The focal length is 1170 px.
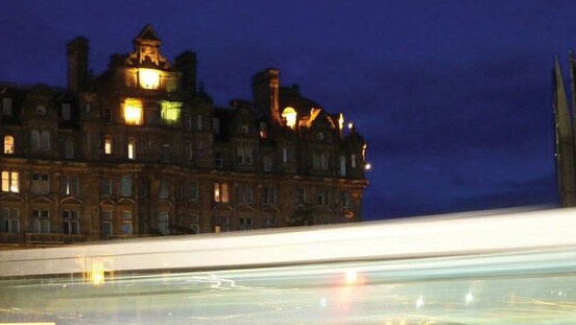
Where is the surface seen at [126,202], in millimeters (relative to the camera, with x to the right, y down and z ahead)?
(-10989, 2704, 79775)

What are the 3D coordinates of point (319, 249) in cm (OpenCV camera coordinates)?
(41, 113, 1522)

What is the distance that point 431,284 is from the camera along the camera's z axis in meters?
14.3

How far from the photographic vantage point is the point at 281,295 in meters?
15.2

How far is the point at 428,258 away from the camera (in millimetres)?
14478

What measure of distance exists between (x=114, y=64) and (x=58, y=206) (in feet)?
33.9

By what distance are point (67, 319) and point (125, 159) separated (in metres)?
63.3

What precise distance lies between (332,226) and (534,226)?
9.31 ft

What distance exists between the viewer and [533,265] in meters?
13.8

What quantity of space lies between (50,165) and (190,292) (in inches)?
2517

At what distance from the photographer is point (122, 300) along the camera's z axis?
53.9 ft

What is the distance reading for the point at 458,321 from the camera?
1405 cm

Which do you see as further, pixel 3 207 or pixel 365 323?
pixel 3 207

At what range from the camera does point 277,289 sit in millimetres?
15248

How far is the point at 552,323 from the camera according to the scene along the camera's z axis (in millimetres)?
13546

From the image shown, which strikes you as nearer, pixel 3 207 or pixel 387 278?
pixel 387 278

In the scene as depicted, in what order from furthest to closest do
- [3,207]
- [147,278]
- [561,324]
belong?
1. [3,207]
2. [147,278]
3. [561,324]

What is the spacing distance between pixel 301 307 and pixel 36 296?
458 cm

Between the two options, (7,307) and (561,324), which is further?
(7,307)

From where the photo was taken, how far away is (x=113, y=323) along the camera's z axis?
16.5 meters

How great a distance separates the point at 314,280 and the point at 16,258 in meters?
5.44

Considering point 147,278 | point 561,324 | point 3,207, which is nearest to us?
point 561,324

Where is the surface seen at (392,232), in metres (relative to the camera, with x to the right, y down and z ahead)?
(1.33, 0.89, 14.87)
